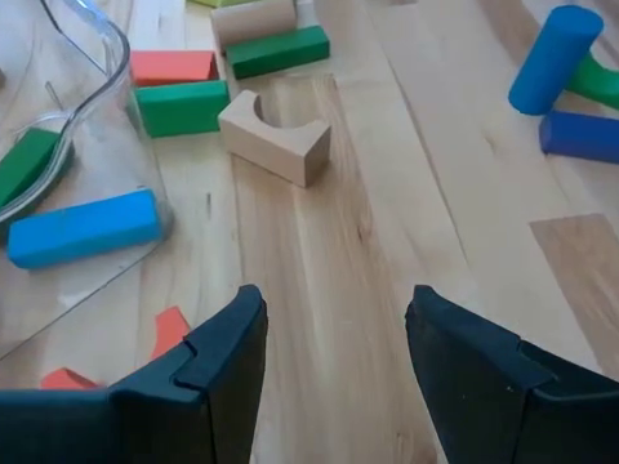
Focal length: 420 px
What distance separates the point at [335, 420] from the camera in mm? No need to be exact. Digits only.

184

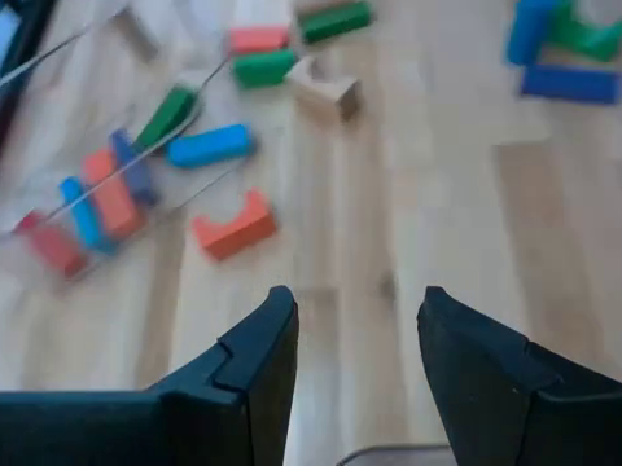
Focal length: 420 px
What distance separates the point at [288, 311] from the camera in mm? No need to be exact. Digits only.

88

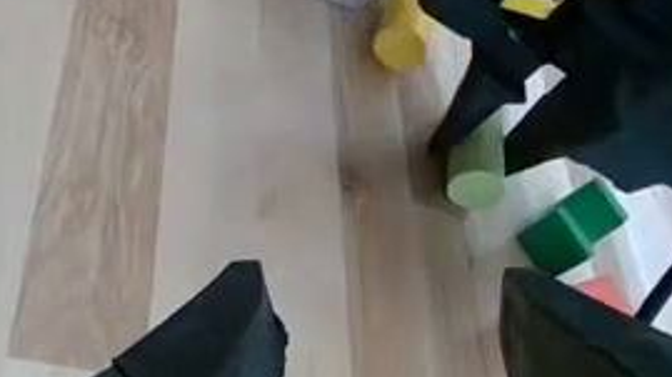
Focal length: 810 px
What distance separates the point at [196, 318] from the camera in mm? No need to be exact. Digits only.

87

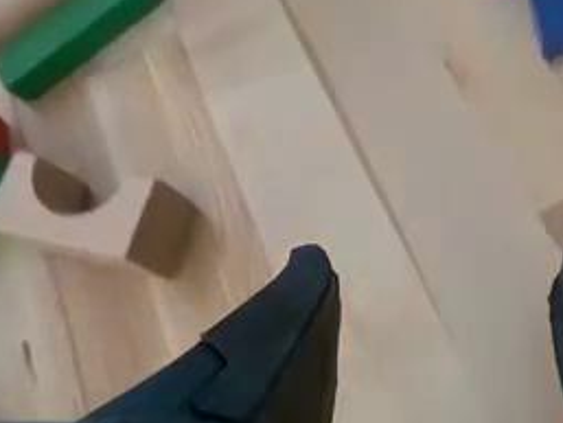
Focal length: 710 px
What distance separates the point at [285, 23] from the camera in mm? No need to be exact. Digits only.

285

